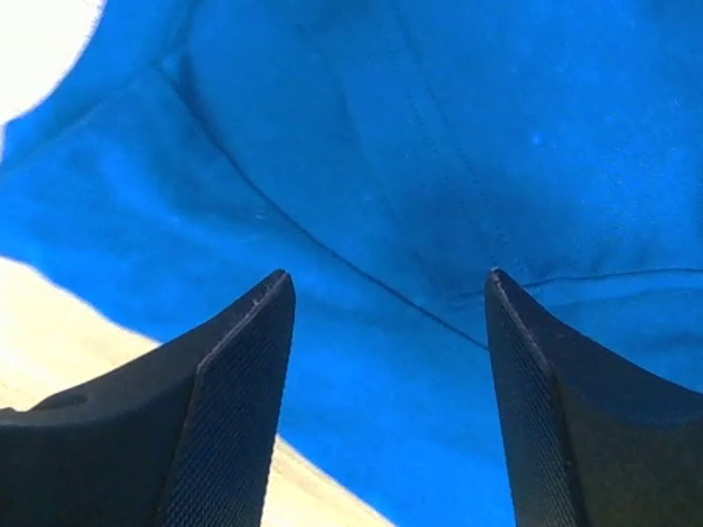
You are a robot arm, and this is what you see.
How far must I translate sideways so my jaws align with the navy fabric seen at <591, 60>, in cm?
right: 5.1
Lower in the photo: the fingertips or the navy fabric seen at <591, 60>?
the fingertips
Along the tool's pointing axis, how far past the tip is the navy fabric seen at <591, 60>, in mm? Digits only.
44
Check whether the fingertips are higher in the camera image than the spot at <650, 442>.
yes
